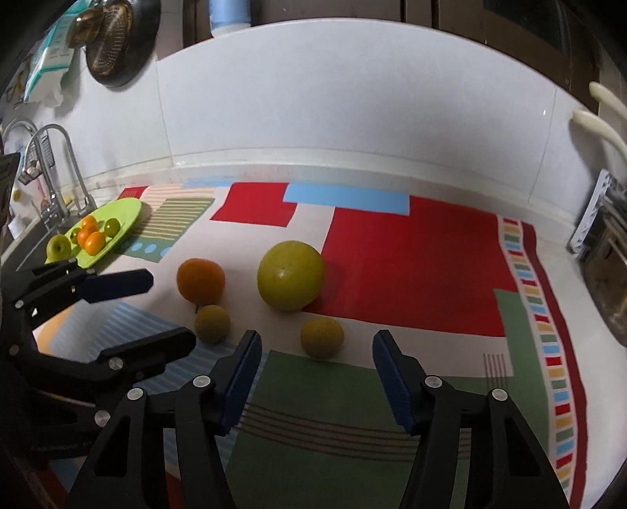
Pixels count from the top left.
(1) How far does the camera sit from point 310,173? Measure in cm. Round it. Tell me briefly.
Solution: About 30 centimeters.
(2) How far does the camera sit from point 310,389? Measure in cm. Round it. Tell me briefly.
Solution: About 14 centimeters.
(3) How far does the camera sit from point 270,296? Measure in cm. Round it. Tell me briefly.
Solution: About 16 centimeters.
